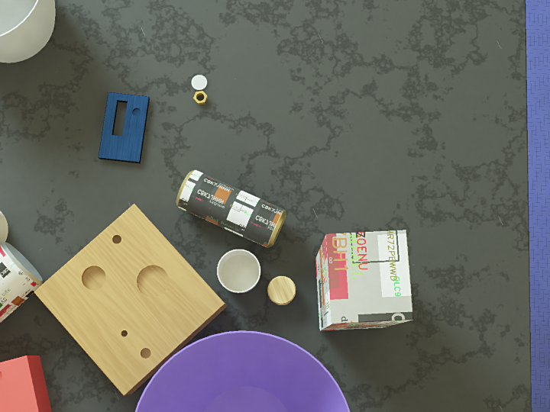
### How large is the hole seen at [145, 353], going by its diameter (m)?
0.013

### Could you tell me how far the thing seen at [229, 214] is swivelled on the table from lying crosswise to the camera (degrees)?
24

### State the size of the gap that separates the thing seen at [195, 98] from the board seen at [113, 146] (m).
0.059

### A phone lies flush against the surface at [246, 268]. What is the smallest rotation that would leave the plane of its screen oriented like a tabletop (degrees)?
0

